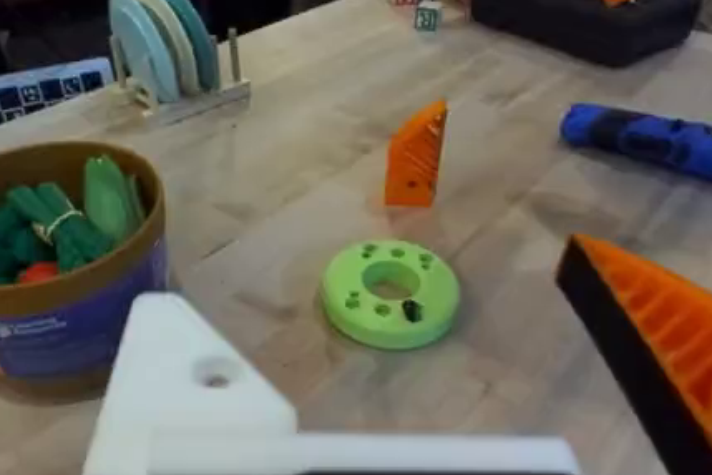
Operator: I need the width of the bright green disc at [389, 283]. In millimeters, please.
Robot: Around 87 millimeters across.
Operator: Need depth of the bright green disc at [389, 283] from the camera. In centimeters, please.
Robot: Maybe 41.8 centimeters.
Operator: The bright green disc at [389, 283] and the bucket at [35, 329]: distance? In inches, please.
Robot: 9.0 inches or so.
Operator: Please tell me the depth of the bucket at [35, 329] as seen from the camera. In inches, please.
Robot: I'd say 11.8 inches.
